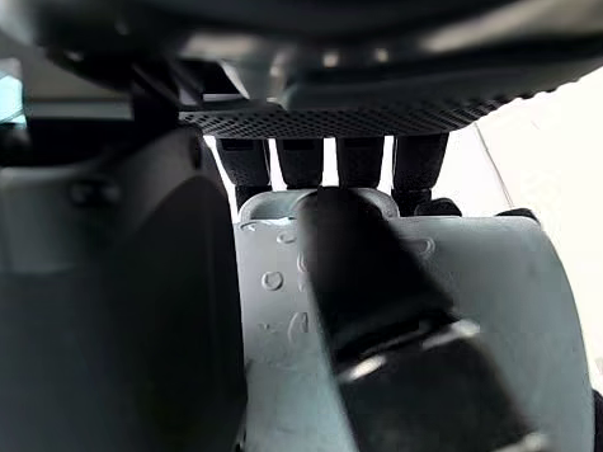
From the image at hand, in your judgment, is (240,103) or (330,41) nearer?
(330,41)

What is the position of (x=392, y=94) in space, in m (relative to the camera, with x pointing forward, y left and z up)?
(0.060, -0.014, 0.020)

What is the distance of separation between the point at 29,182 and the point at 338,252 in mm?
39

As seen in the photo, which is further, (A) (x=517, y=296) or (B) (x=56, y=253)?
(A) (x=517, y=296)

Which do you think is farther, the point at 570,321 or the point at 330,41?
the point at 570,321

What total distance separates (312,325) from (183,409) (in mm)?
30

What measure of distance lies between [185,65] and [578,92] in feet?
1.234

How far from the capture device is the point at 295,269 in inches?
3.22

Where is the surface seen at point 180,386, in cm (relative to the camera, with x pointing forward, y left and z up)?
(5.2, 1.6, -2.1)

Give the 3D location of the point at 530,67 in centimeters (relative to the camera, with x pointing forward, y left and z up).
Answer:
(5.3, -3.2, 2.2)

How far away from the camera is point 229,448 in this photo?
61mm

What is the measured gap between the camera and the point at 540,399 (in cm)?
6.7

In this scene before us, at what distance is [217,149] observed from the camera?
12.2 cm

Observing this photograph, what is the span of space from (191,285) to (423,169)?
0.328 feet

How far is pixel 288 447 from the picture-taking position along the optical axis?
71 millimetres

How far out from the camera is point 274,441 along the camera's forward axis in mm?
71

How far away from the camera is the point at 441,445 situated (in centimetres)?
4.1

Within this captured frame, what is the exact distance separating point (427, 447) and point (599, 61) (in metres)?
0.057

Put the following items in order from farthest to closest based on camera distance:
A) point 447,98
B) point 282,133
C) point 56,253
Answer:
point 282,133 > point 447,98 > point 56,253

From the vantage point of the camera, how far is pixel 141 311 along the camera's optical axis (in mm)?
46

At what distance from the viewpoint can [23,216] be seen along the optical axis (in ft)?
0.126

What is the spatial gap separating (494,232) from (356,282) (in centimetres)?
4.2

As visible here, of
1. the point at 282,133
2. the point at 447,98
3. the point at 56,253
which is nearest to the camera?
the point at 56,253
